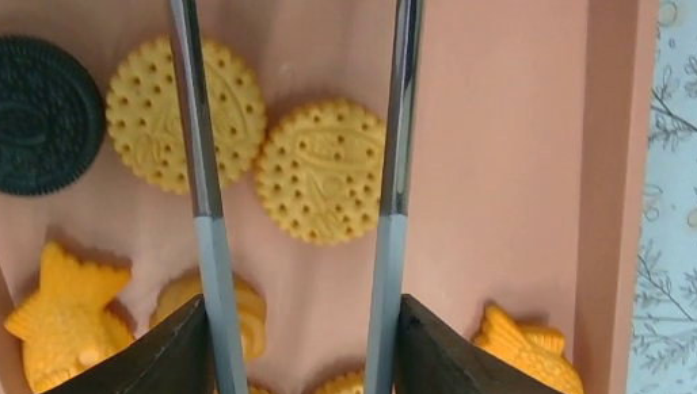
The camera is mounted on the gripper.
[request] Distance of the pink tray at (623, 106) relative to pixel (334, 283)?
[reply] 0.11 m
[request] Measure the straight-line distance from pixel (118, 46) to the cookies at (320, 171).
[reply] 0.07 m
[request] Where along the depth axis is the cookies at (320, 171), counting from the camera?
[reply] 0.19 m
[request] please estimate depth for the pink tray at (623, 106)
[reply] 0.20 m
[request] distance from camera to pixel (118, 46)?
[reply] 0.17 m
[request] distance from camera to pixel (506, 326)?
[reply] 0.22 m
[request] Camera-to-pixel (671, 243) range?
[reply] 0.27 m
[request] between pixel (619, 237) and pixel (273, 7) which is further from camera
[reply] Pixel (619, 237)
